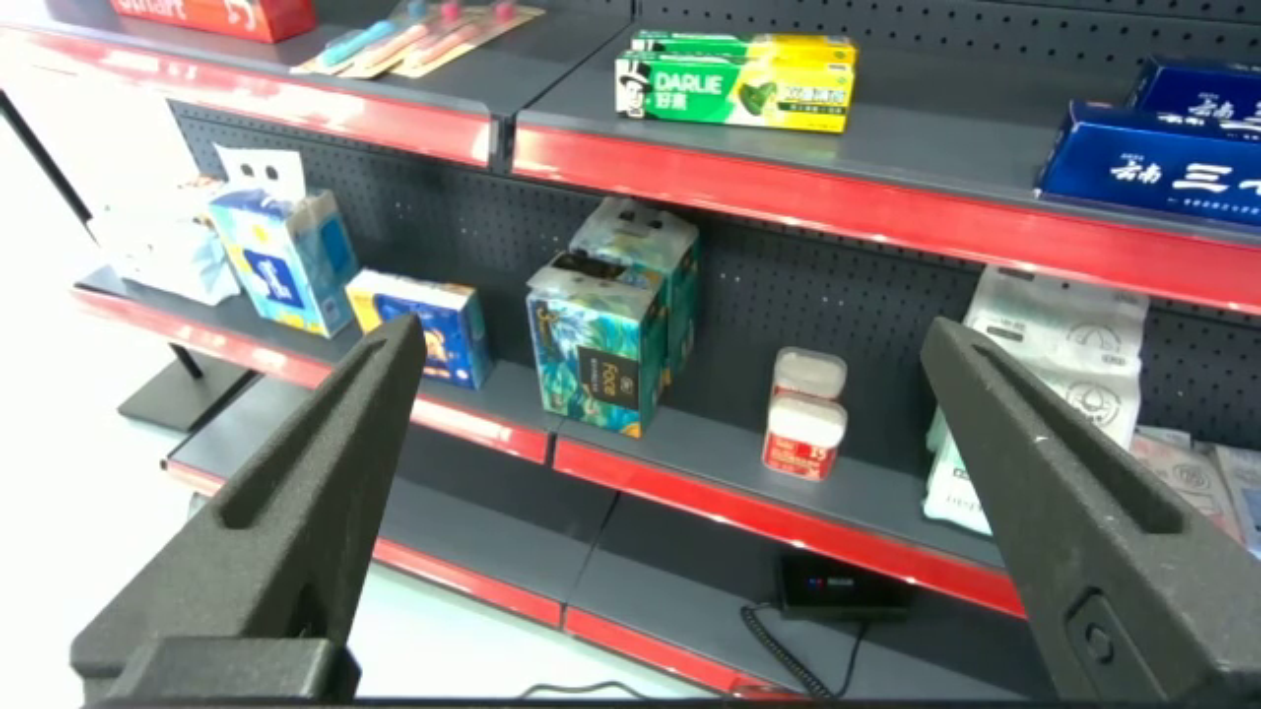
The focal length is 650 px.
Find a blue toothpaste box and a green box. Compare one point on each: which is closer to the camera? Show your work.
Blue toothpaste box: pixel (387, 296), depth ~ 74.2 cm
Green box: pixel (597, 298), depth ~ 67.2 cm
Comparison: 67.2 < 74.2
Closer to the camera: green box
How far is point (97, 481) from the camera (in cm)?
119.1
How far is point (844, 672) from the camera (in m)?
0.920
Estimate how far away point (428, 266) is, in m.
0.993
